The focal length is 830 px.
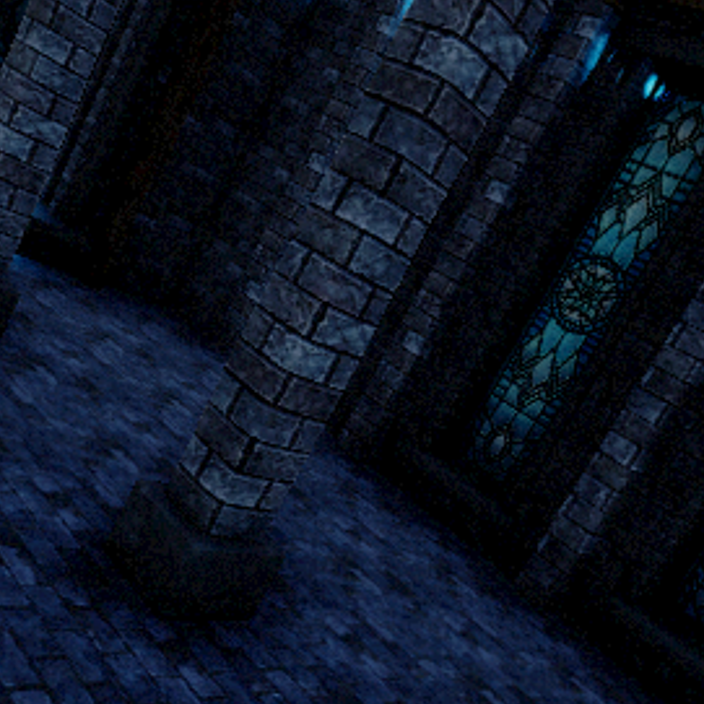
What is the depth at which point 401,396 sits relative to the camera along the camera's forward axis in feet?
33.0

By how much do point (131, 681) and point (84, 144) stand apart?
8909mm

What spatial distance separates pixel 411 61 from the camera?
4.36 meters

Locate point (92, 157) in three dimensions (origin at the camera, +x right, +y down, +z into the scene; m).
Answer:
(-3.33, -2.43, 11.31)

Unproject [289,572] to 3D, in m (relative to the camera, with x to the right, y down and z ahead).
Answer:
(-0.45, 1.63, 5.93)

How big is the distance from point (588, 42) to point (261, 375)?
22.3 feet

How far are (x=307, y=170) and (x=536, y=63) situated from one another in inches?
132

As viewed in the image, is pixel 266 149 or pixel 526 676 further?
pixel 266 149

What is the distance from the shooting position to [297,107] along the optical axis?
12407 mm

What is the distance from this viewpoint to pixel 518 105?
33.4 ft

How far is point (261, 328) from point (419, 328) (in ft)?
18.1

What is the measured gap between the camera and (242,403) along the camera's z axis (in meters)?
4.53

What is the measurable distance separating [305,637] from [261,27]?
956 cm

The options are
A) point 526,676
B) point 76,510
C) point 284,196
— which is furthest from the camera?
point 284,196

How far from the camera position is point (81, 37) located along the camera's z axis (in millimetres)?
7099

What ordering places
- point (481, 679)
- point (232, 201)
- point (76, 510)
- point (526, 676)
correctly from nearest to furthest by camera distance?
1. point (76, 510)
2. point (481, 679)
3. point (526, 676)
4. point (232, 201)

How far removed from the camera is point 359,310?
4.52 metres

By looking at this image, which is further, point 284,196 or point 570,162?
point 284,196

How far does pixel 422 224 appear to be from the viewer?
179 inches

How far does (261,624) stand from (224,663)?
630 millimetres

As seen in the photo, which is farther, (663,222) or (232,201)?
(232,201)

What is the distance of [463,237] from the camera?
32.4 ft

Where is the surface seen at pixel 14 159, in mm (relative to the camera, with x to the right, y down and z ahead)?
(-2723, -1502, 7112)
